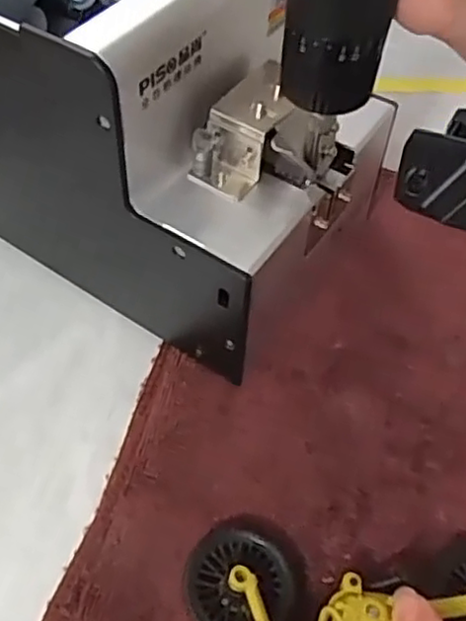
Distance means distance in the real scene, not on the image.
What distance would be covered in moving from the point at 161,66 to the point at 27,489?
0.569 ft

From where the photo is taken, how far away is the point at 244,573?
24.1 centimetres

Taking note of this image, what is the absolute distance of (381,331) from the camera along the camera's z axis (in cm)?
31.8

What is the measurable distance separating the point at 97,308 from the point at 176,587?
0.127 metres

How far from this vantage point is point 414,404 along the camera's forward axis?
295 millimetres

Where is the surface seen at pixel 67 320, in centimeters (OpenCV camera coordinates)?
(-7.8, 0.4, 31.7)

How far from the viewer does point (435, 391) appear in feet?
0.986

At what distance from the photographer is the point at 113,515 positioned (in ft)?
0.855

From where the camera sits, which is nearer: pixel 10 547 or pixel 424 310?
pixel 10 547

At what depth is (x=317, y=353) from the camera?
0.310 metres

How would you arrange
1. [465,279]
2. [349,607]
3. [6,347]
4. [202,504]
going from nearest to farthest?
[349,607] → [202,504] → [6,347] → [465,279]

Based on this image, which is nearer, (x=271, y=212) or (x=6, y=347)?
(x=271, y=212)

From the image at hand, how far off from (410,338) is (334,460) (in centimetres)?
7.2

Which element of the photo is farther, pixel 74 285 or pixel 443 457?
pixel 74 285

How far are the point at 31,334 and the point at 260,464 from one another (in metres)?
0.122

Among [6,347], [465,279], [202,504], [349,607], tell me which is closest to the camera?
[349,607]

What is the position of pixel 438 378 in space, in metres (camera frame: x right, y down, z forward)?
(0.089, 0.029, 0.306)

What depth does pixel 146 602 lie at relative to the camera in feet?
0.807

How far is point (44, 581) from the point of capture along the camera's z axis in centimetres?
25.6

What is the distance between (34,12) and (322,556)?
0.249 m

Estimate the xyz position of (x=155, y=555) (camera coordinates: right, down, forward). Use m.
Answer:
(-0.028, 0.087, 0.254)

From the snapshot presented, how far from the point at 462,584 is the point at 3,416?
0.190 m

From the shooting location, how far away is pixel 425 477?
281 mm
